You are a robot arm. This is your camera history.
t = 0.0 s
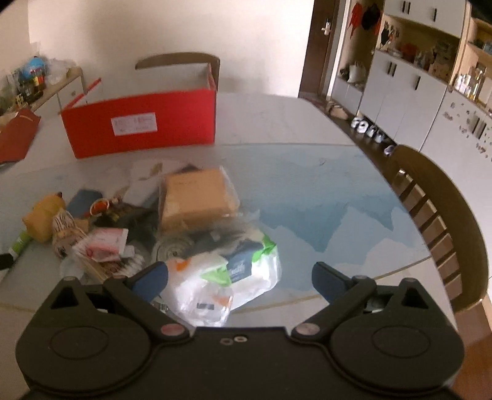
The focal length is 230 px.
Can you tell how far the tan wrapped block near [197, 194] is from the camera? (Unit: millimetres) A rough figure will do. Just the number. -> 257
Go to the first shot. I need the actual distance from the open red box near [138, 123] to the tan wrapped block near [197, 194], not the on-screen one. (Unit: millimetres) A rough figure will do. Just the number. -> 190
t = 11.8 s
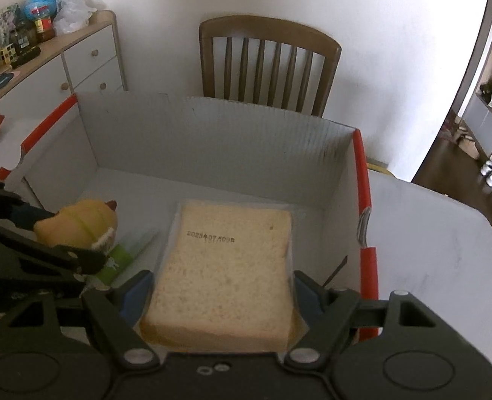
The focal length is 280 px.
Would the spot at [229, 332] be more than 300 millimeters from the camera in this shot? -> No.
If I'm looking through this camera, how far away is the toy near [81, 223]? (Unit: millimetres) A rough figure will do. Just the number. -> 174
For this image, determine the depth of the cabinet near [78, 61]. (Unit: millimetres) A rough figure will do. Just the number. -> 678
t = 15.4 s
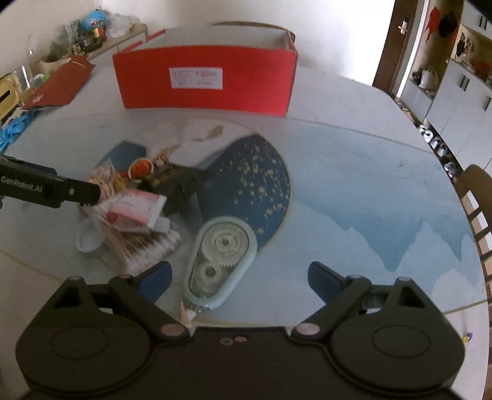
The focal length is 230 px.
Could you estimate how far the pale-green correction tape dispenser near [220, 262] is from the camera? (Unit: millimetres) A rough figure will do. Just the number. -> 174
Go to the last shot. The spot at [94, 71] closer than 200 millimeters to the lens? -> No.
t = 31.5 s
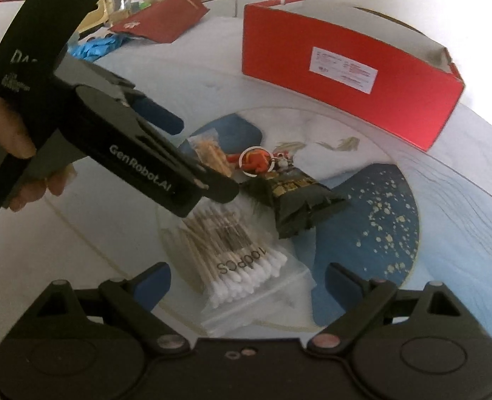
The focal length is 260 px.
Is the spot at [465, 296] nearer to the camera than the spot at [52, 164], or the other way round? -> spot at [52, 164]
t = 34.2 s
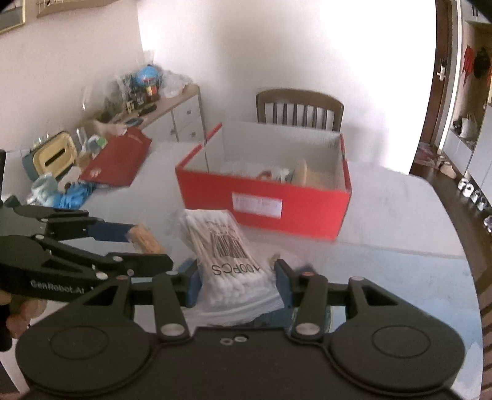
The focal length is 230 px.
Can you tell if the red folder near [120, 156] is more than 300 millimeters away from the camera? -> Yes.
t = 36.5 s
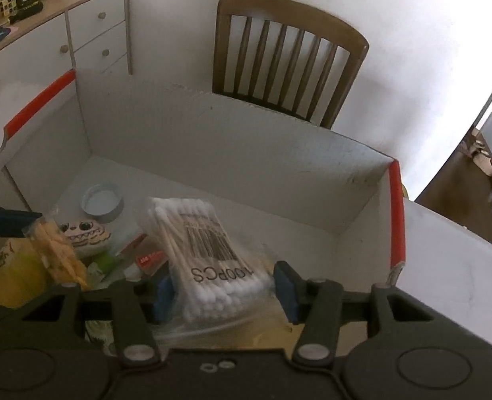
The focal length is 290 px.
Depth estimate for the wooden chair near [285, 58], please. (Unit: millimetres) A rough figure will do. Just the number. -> 851
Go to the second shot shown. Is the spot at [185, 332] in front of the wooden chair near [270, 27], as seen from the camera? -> Yes.
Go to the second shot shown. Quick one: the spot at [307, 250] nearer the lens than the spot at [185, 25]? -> Yes.
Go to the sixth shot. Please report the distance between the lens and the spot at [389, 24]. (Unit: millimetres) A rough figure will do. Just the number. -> 679
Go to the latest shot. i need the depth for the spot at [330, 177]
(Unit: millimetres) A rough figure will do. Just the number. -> 225
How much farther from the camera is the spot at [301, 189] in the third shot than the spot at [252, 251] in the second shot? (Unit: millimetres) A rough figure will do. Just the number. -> 94
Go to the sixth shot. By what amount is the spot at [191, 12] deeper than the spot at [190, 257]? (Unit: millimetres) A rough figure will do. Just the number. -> 678
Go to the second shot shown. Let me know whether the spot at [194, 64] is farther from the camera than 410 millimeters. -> Yes.
